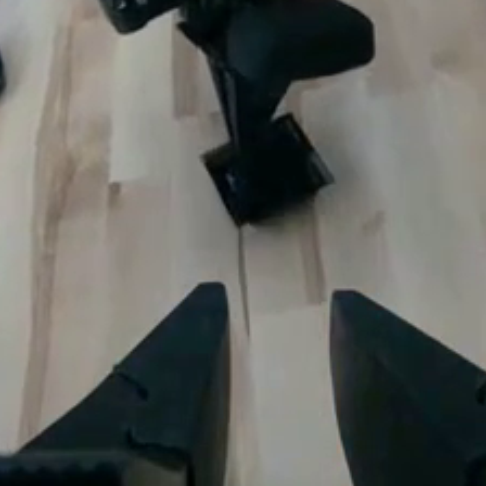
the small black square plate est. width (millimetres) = 42
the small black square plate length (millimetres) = 62
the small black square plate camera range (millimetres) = 408
